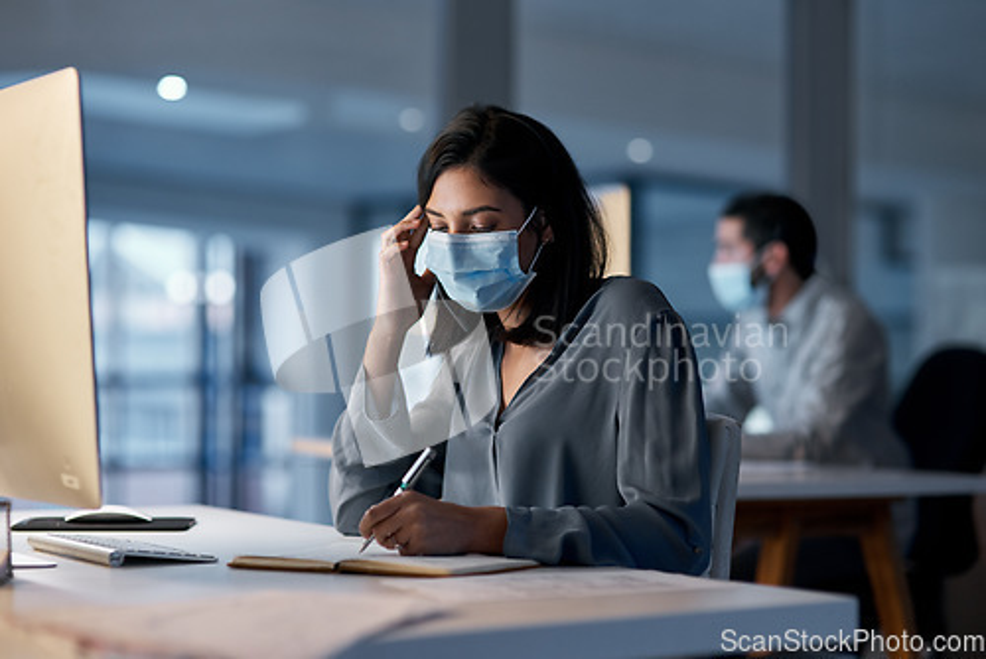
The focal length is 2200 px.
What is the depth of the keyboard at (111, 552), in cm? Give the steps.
Opposite edges: (27, 542), (218, 560)
Physical span: about 18.6 cm
Span in the image = sqrt((218 - 27)^2 + (560 - 542)^2) = 192 px
Distance = focal length * physical span / span in the image = 2200 * 18.6 / 192 = 213.1 cm
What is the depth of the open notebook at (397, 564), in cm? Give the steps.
Opposite edges: (241, 554), (537, 566)
Physical span: about 27.4 cm
Span in the image = sqrt((537 - 241)^2 + (566 - 554)^2) = 296 px
Distance = focal length * physical span / span in the image = 2200 * 27.4 / 296 = 203.6 cm
